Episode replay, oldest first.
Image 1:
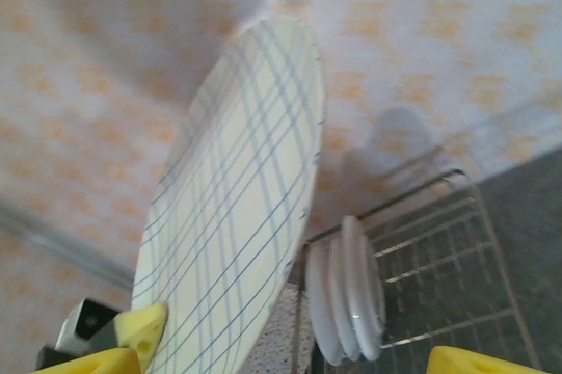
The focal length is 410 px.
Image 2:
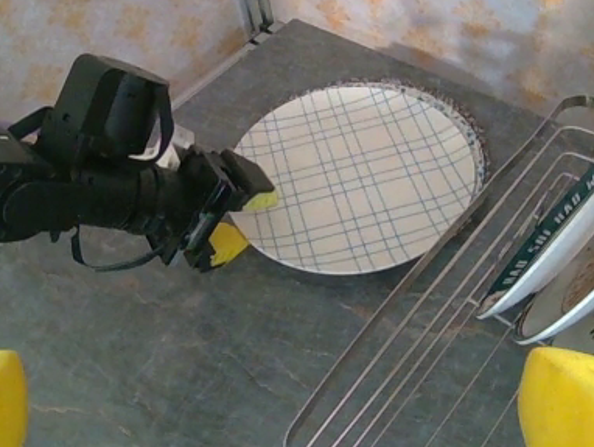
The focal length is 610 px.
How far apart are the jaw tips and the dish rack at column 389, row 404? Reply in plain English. Straight-line range from the fingertips to the dish rack at column 389, row 404: 44.2 cm.
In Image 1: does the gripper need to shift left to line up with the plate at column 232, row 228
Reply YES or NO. YES
